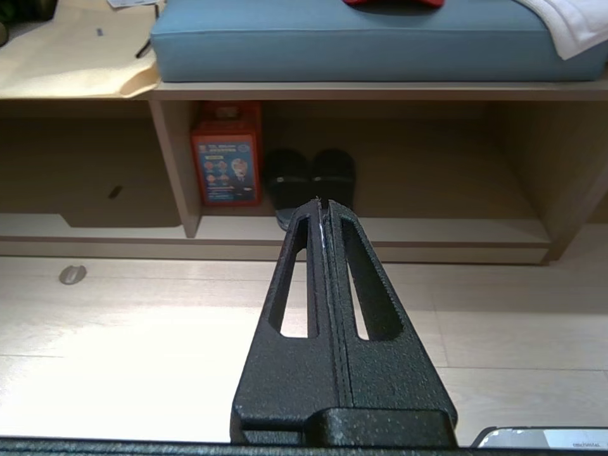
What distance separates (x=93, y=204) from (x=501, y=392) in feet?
3.155

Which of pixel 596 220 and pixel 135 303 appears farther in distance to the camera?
pixel 596 220

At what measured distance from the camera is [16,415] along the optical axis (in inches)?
27.65

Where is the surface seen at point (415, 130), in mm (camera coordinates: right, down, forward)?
(313, -275, 1187)

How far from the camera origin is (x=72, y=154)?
1108mm

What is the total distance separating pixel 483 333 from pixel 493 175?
1.393 ft

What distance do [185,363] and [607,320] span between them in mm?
851

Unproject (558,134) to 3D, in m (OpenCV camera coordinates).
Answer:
(0.538, -0.198, 0.897)

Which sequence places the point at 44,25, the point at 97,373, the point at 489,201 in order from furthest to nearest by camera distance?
the point at 489,201, the point at 44,25, the point at 97,373

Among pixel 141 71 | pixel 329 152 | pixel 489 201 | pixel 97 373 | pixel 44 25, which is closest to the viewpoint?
pixel 141 71

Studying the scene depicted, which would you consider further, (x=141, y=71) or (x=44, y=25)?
(x=44, y=25)

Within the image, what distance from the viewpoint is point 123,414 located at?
708 millimetres

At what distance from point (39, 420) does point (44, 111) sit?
3.028 ft

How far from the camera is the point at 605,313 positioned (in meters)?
0.870

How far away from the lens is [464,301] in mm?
888

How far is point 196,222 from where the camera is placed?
3.032 feet

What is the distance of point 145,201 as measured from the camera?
98.5 centimetres

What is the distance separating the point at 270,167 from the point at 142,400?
58.5 centimetres

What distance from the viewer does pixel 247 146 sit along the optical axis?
873mm

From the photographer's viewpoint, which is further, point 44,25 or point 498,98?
point 44,25

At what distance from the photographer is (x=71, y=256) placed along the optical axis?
37.44 inches

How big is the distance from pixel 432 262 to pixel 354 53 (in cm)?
50.8

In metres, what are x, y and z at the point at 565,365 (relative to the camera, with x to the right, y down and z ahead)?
(0.492, 0.260, 0.791)
